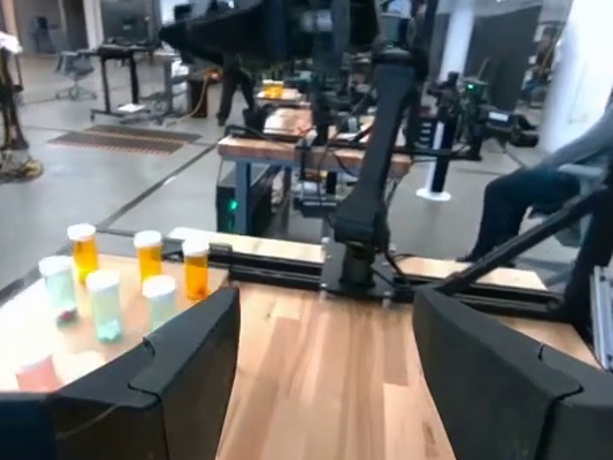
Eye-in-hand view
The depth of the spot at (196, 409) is 70 mm.
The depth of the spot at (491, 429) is 75 mm.
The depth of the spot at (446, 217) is 3306 mm.
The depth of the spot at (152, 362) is 66 mm.
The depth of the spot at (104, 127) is 5304 mm.
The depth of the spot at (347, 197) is 717 mm.
